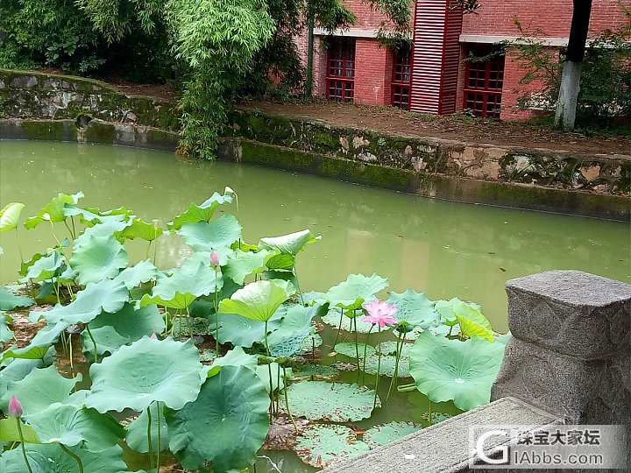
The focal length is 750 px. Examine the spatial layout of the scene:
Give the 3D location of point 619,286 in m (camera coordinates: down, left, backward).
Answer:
(0.16, -0.96, -2.37)

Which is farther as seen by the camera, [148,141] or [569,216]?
[148,141]

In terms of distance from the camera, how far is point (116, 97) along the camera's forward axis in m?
12.6

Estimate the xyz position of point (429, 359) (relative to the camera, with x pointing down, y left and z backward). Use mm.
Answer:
(568, -528, -3449)

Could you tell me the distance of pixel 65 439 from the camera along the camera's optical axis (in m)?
2.51

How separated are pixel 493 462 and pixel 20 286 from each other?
428cm

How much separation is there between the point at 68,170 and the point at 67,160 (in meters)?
0.71

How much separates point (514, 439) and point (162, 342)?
1.41 meters

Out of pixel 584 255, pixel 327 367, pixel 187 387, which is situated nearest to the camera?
pixel 187 387

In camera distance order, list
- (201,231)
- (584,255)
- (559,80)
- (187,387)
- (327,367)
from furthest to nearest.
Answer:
(559,80)
(584,255)
(201,231)
(327,367)
(187,387)

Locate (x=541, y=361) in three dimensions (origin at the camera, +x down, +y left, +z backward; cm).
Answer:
(40, -72, -237)

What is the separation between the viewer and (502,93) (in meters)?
14.9

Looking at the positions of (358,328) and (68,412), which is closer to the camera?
(68,412)

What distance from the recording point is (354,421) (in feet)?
11.8

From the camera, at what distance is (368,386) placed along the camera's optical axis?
402cm

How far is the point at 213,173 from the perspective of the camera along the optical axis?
10500 mm

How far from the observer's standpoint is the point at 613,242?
25.2 ft

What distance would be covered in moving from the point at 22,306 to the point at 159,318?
3.98 ft

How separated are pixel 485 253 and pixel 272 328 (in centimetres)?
386

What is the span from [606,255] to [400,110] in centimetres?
590

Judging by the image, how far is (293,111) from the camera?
38.8 ft

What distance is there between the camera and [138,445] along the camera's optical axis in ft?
10.1
